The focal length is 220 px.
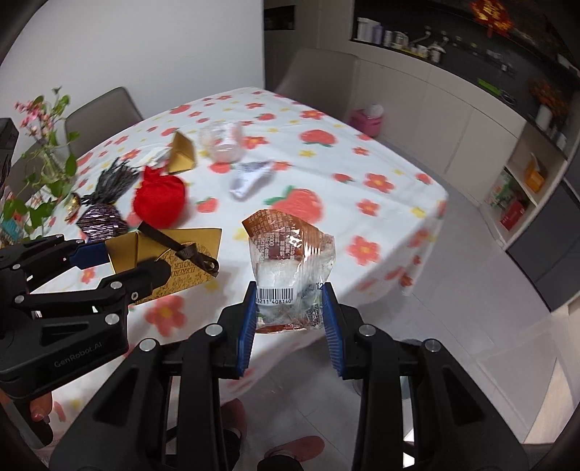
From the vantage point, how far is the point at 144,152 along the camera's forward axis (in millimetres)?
429

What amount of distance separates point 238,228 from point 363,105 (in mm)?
2178

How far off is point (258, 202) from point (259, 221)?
210mm

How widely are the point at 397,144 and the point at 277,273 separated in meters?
2.175

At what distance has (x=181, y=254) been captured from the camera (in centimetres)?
13.9

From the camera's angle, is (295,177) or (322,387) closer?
(295,177)

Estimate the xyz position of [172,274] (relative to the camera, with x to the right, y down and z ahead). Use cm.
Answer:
(-8.4, 3.0, 14.2)

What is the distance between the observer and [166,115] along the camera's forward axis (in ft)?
1.887

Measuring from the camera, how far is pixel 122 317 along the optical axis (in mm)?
75

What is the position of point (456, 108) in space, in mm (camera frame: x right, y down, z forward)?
(1292, -965, 1150)

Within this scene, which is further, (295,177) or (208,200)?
(295,177)

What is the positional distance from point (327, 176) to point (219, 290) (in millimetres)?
244

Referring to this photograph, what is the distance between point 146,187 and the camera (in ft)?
0.798

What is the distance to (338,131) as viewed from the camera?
0.467 metres

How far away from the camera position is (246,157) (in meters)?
0.392

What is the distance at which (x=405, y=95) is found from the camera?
4.805 feet

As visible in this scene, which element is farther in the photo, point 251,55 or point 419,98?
point 419,98
